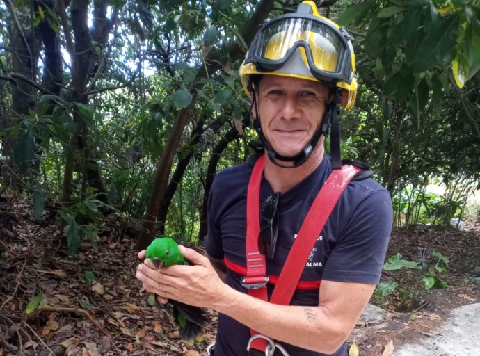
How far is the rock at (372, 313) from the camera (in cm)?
442.6
